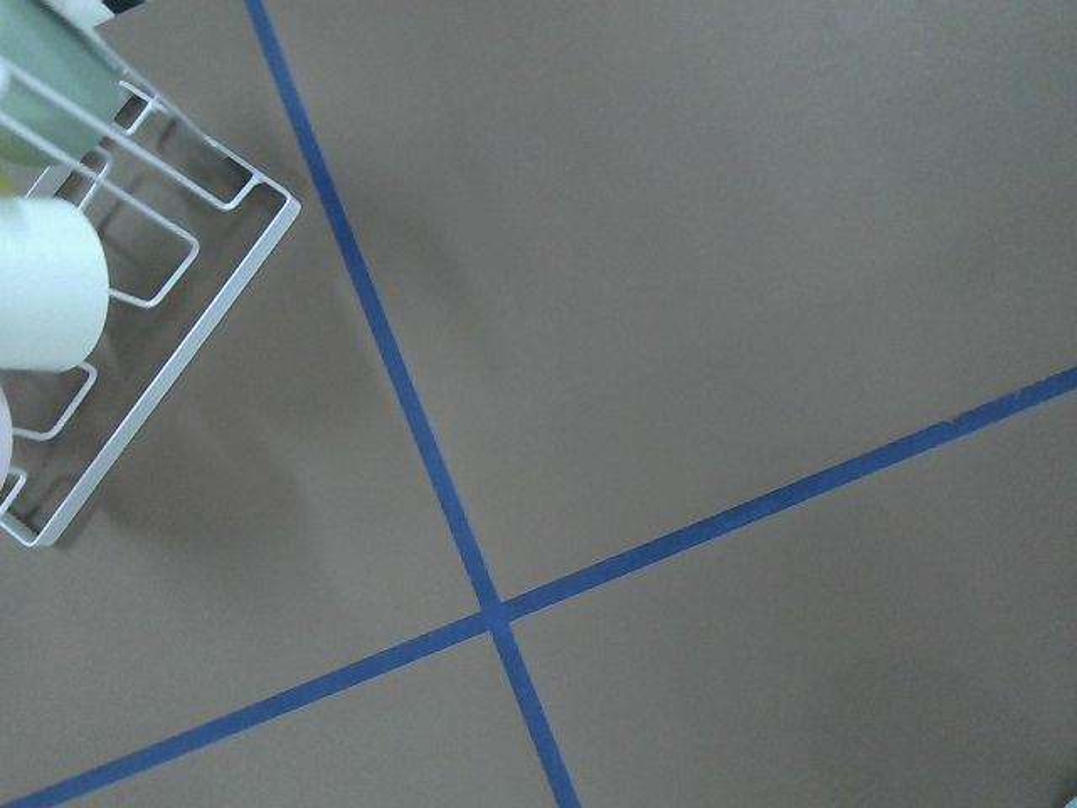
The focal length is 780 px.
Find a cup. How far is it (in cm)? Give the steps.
Position in the image: (54, 270)
Opposite edges: (54, 199), (54, 371)
Size in the image = 371 - 199 = 172 px
Actual size ≈ 7.1 cm
Distance = focal length × actual size / size in the image = 780 × 7.1 / 172 = 32.2 cm
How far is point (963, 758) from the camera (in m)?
0.347
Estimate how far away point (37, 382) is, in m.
0.420
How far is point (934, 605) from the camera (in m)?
0.357
